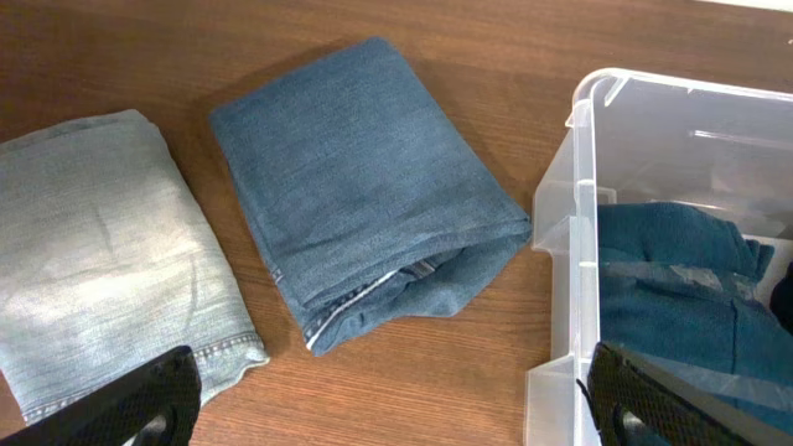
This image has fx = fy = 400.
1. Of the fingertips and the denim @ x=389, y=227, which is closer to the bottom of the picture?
the fingertips
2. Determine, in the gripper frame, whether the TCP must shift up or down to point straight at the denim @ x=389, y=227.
down
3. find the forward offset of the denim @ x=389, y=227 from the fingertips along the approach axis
8.1 in
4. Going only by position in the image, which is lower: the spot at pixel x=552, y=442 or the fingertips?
the spot at pixel x=552, y=442
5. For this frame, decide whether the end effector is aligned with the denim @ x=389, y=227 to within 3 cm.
no
